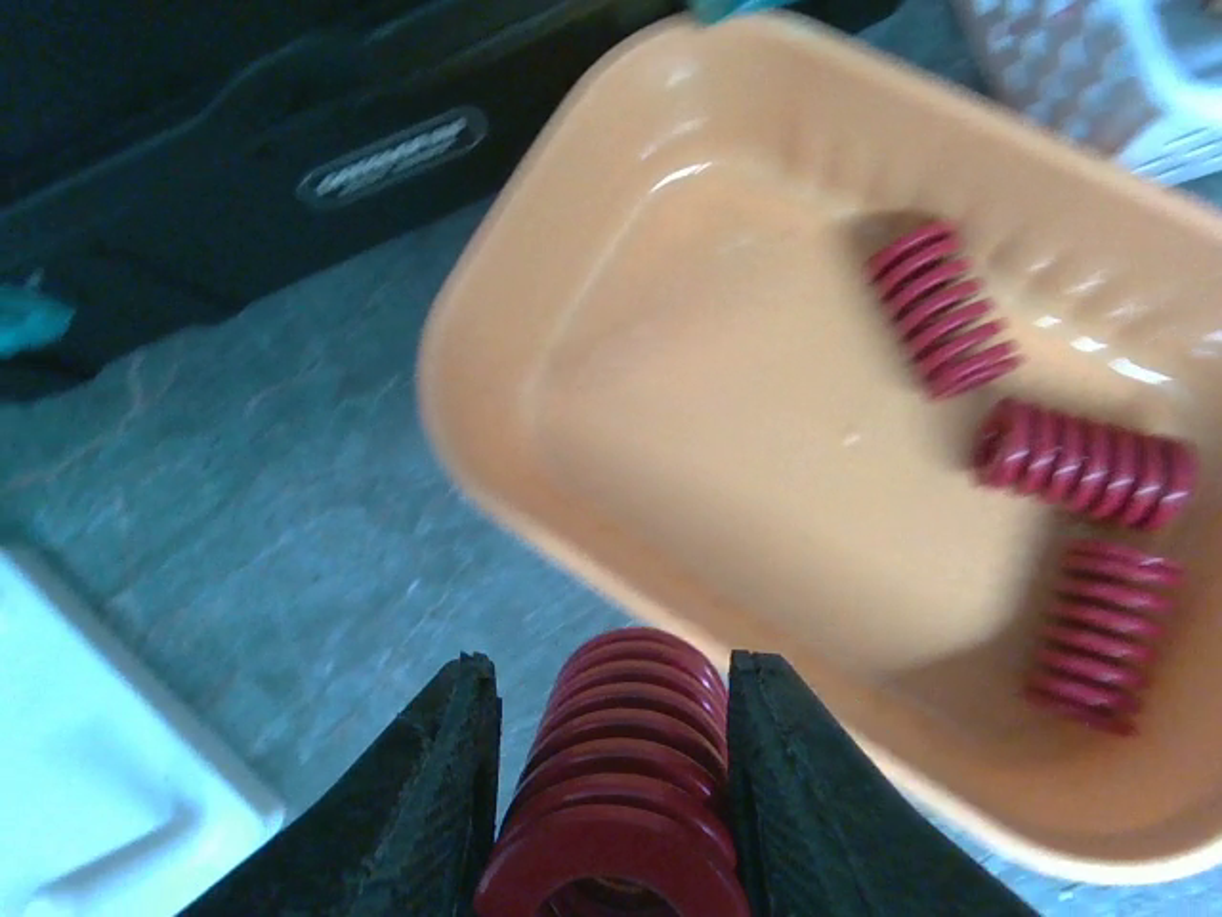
The true length of the large red spring near <927, 291>, not its pixel size, is 5.3 centimeters.
The large red spring near <927, 291> measures 2.9 centimeters across.
The Euclidean distance from the orange tray near <669, 390> to the large red spring near <927, 291> measures 9.0 centimeters.
From the look of it, the large red spring near <927, 291> is 23.4 centimeters from the camera.
